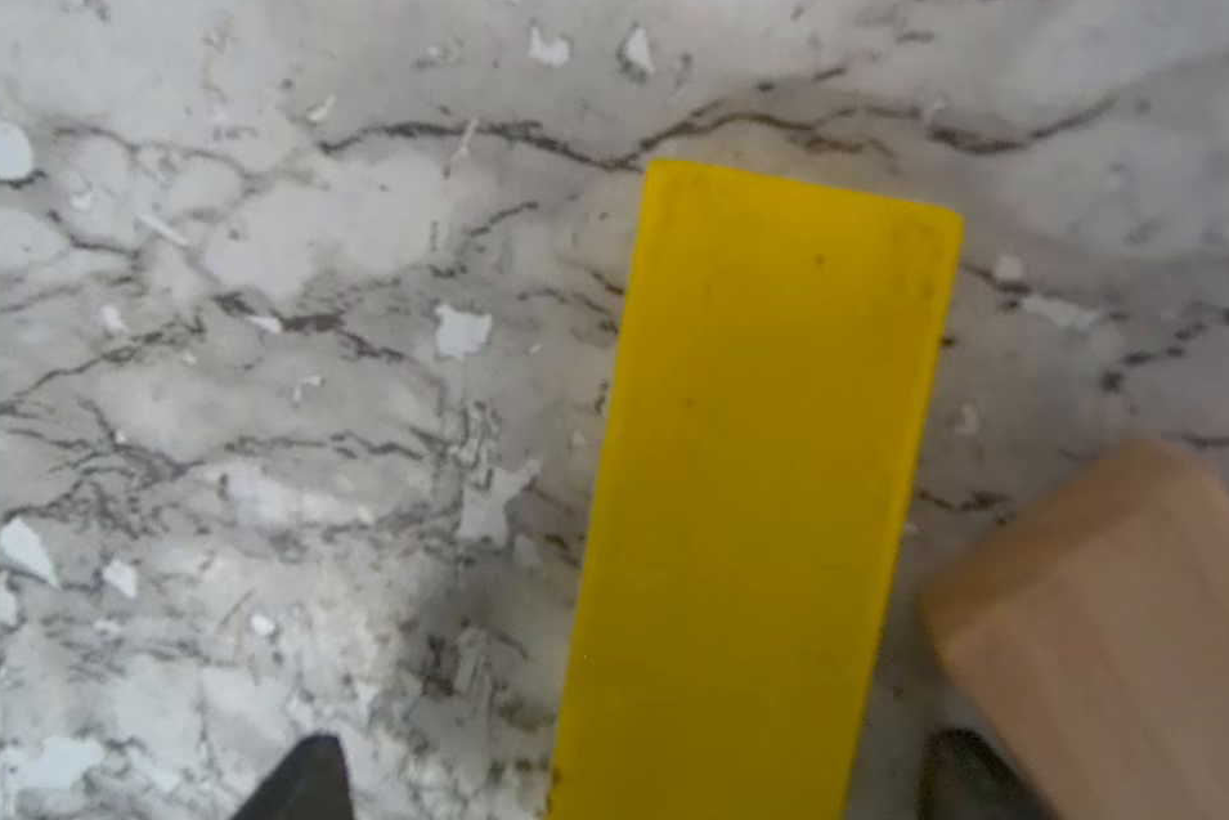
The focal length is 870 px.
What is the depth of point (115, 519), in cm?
11.0
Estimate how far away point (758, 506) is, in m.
0.08
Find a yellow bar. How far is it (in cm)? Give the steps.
Location: (789, 286)
Opposite edges: (577, 609), (873, 661)
Size in the image = √((873 − 577)² + (661 − 609)²) = 301 px
True size ≈ 2.9 cm
Distance from the camera = focal length × true size ÷ size in the image = 870 × 2.9 ÷ 301 = 8.4 cm
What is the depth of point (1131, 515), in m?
0.08
